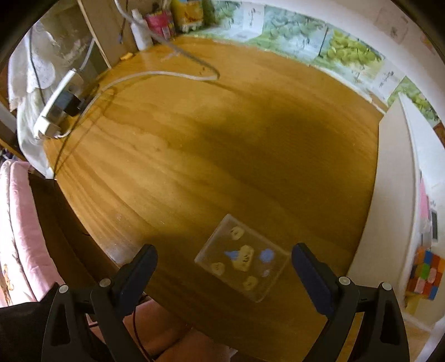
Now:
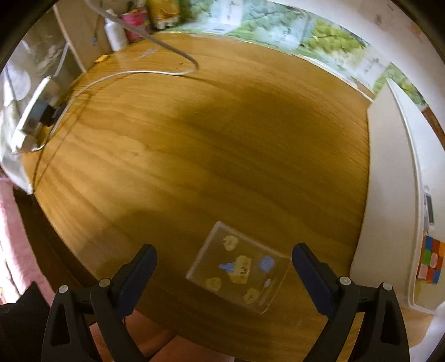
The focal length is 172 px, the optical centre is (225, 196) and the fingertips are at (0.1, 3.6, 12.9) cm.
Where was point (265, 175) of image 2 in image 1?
[274, 177]
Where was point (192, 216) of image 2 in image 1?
[205, 208]
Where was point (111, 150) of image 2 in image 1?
[135, 144]
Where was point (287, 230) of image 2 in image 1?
[289, 229]
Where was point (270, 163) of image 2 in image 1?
[279, 166]
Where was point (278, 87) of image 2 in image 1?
[293, 97]
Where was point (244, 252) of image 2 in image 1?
[248, 243]
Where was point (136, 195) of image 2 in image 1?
[156, 186]
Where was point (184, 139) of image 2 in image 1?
[202, 140]
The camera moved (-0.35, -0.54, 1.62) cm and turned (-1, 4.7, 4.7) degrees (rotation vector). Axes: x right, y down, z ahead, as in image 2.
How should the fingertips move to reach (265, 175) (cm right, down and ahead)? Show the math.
In image 1: (274, 177)
Lens distortion: small
Without the rotation = (274, 177) rotated by (1, -4.7, -4.7) degrees = (257, 171)
Disparity in x = 257 - 265 = -8 px, too small to triangulate
Depth ~ 15.2 cm
Right of the camera ~ 3.7 cm
Down from the camera ~ -1.9 cm
From the fingertips = (right, down, depth) - fingertips = (3.7, -1.9, 15.2) - (0.1, 3.6, 12.9) = (3.6, -5.5, 2.3) cm
Would closing now pinch that exact spot? no
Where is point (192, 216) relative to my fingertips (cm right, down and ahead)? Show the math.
In image 1: (205, 208)
Lens distortion: small
Without the rotation = (205, 208) rotated by (1, -4.7, -4.7) degrees = (192, 207)
Disparity in y = 207 - 216 = -9 px, too small to triangulate
Depth ~ 13.9 cm
Right of the camera = (x - centre x) * depth / focal length = (192 - 225) * 13.9 / 172 = -2.7 cm
Down from the camera = (y - centre y) * depth / focal length = (216 - 196) * 13.9 / 172 = 1.6 cm
From the fingertips = (right, down, depth) - fingertips = (-2.7, 1.6, 13.9) - (0.1, 3.6, 12.9) = (-2.8, -2.0, 1.0) cm
Would closing now pinch that exact spot? maybe
